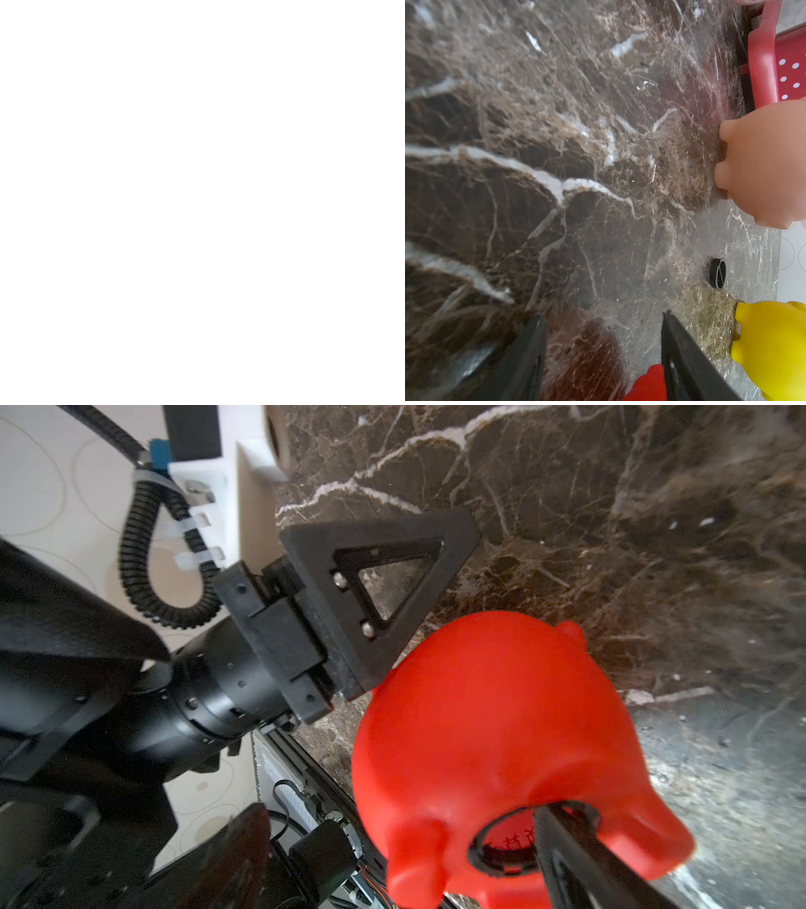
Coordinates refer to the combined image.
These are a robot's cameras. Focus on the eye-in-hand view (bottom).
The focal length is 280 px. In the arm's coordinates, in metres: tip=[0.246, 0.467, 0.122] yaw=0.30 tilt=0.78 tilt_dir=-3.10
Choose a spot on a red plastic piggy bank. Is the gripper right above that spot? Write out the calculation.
Red plastic piggy bank: at (493, 718)
Spot straight below the gripper: (403, 816)
Offset right in the image ≈ 0.017 m
Offset up in the image ≈ 0.032 m
Image right, in the arm's axes = (cos(yaw), sin(yaw)) = (cos(0.30), sin(0.30)) = (0.955, 0.296)
Image up, in the arm's axes = (-sin(yaw), cos(yaw)) = (-0.296, 0.955)
Move = offset right × image right + offset up × image up = 0.017 × (0.955, 0.296) + 0.032 × (-0.296, 0.955) = (0.007, 0.036) m
Target = tip + move = (0.246, 0.467) + (0.007, 0.036) = (0.253, 0.503) m
Distance to move = √(0.007² + 0.036²) = 0.037 m
Lined up (within 0.02 m)? 0.037 ≥ 0.02, so no
